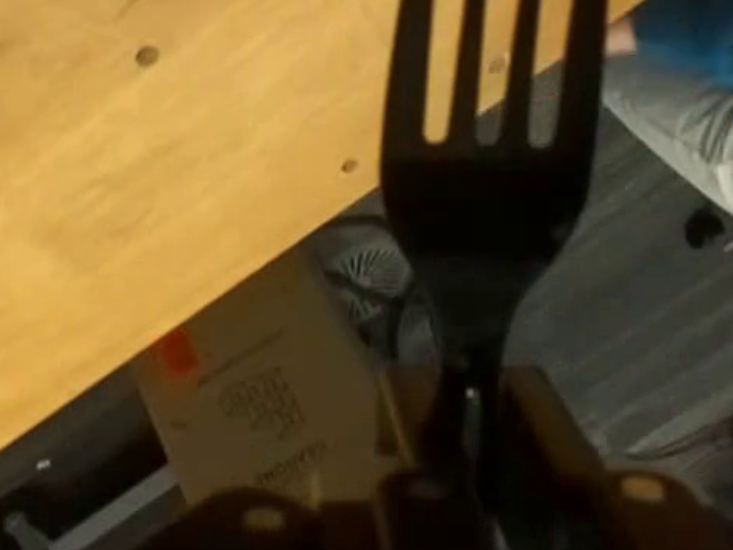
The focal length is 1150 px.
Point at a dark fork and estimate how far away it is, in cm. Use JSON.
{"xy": [480, 199], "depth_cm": 15.8}
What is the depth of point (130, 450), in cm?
197.3
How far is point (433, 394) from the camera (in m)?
0.154
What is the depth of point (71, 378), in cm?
55.7
